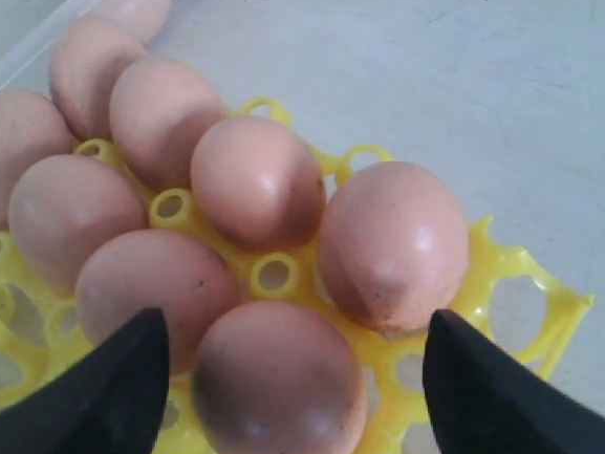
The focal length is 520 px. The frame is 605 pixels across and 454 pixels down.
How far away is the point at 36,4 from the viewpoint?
1.146 ft

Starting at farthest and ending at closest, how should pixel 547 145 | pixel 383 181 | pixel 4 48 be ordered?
pixel 4 48
pixel 547 145
pixel 383 181

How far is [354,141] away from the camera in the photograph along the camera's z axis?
0.774ft

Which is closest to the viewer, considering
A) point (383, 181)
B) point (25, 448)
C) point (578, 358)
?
point (25, 448)

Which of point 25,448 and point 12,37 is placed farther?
point 12,37

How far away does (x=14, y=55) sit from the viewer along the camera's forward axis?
22.3 cm

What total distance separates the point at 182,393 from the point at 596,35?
9.09 inches

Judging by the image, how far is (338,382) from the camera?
12.0 cm

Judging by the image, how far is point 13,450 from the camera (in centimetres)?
6.6

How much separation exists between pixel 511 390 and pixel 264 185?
3.58 inches

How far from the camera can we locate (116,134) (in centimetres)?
18.5

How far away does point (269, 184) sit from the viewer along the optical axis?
154 millimetres

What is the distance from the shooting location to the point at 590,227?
0.631ft

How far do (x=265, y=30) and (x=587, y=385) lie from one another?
0.23 m

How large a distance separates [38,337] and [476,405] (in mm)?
171

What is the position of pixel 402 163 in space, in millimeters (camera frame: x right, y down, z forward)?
(28, -18, 145)

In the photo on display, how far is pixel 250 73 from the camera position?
27.3 cm

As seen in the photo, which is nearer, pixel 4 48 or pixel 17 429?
pixel 17 429

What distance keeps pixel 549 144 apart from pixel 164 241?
15.9cm

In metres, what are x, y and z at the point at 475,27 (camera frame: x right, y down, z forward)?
(0.085, -0.098, 0.253)

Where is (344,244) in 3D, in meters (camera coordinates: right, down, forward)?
(0.011, 0.005, 0.136)

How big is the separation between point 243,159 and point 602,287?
131 mm

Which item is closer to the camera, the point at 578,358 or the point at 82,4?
the point at 578,358
